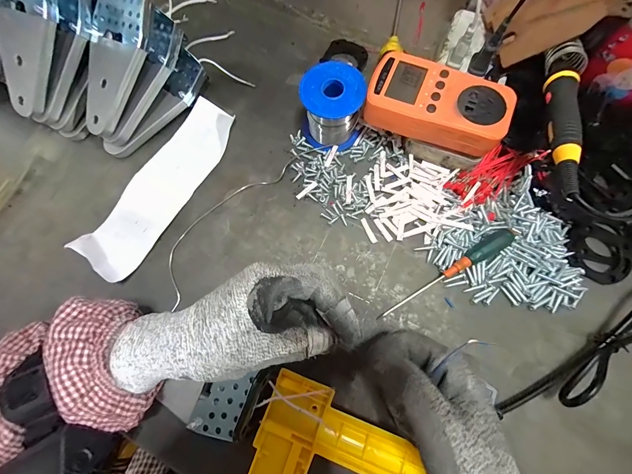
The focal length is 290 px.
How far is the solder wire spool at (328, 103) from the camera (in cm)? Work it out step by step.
Opposite edges: (331, 60), (331, 146)
Real span across the line of sight: about 9.0 cm
Span in pixels = 146 - 60 = 86 px
Depth = focal length * real span / span in pixels = 290 * 9.0 / 86 = 30.3 cm
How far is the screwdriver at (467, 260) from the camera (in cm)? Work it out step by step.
Opposite edges: (383, 317), (501, 229)
Real span across the line of sight: about 14.0 cm
Span in pixels = sqrt((501 - 383)^2 + (317 - 229)^2) = 147 px
Depth = focal length * real span / span in pixels = 290 * 14.0 / 147 = 27.6 cm
